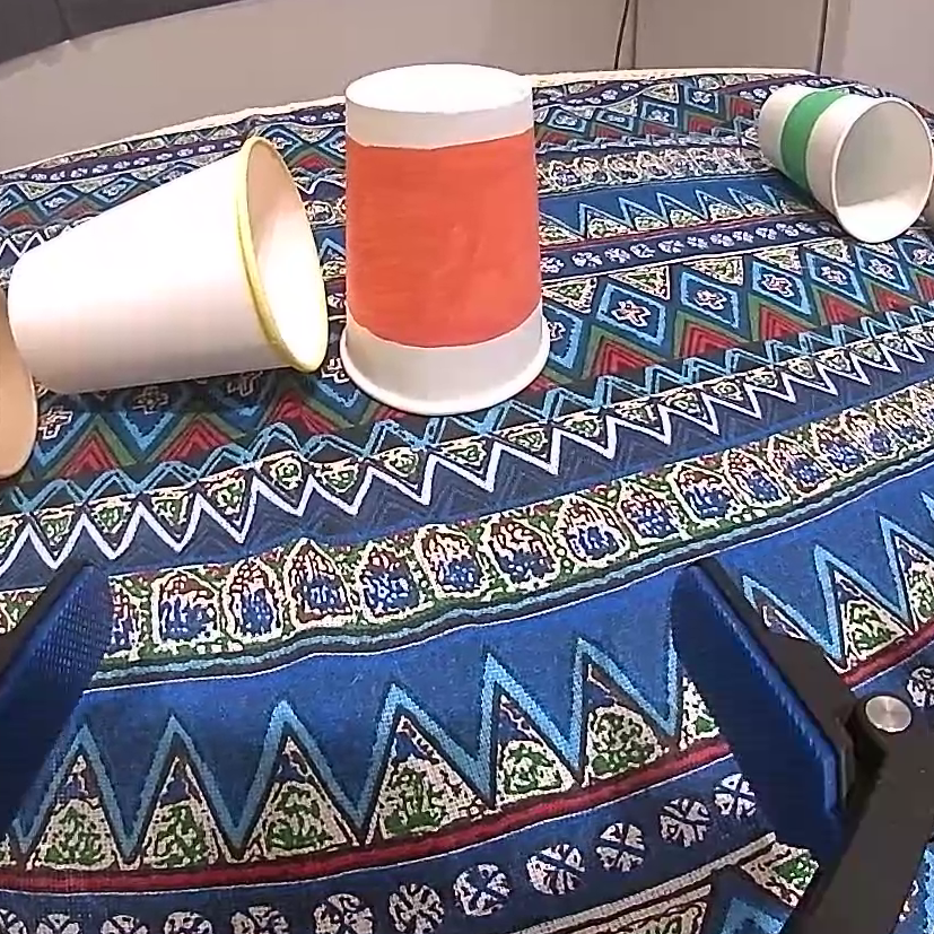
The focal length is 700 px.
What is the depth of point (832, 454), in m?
0.184
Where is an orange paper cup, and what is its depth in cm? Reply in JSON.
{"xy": [443, 192], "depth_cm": 18.0}
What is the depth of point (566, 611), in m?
0.155
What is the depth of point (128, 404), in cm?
22.4
